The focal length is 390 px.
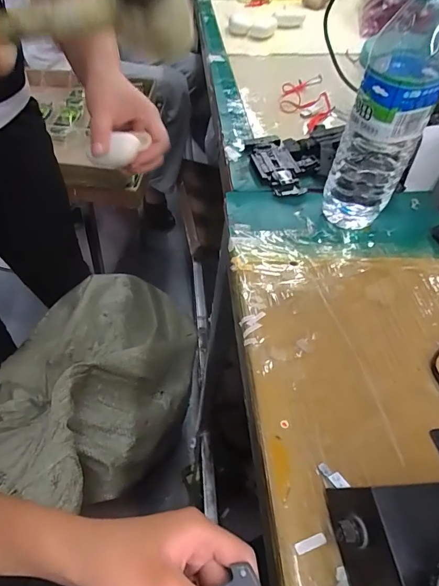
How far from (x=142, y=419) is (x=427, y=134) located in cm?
50.9

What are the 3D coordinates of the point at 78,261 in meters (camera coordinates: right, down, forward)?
(-0.293, -0.064, 0.784)

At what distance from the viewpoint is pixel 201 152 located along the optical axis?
1785 millimetres

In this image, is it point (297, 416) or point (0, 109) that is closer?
point (297, 416)

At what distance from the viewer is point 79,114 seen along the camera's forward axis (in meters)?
0.981

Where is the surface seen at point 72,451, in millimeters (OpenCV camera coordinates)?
(-161, 173, 407)

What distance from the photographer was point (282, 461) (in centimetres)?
28.2

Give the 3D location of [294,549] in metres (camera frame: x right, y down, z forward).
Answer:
(0.046, 0.160, 0.245)

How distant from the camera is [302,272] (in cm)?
40.0

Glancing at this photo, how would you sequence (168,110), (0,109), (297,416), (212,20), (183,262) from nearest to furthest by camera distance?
(297,416) < (0,109) < (212,20) < (168,110) < (183,262)

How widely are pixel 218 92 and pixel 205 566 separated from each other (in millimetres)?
638

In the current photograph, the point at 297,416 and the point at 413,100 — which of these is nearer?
the point at 297,416

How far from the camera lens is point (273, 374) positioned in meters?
0.324

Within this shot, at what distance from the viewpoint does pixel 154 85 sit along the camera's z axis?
1.104m

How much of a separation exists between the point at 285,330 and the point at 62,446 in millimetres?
275

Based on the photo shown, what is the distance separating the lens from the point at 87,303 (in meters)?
0.804

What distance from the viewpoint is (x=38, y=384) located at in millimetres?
662

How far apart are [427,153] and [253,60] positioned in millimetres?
408

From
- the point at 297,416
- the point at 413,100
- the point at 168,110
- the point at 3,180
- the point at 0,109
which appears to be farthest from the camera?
the point at 168,110

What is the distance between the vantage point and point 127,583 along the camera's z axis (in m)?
0.204

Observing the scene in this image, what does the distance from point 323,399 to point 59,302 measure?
25.96 inches

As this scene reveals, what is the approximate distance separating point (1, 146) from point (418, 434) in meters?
0.579

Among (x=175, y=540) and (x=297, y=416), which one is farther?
(x=297, y=416)
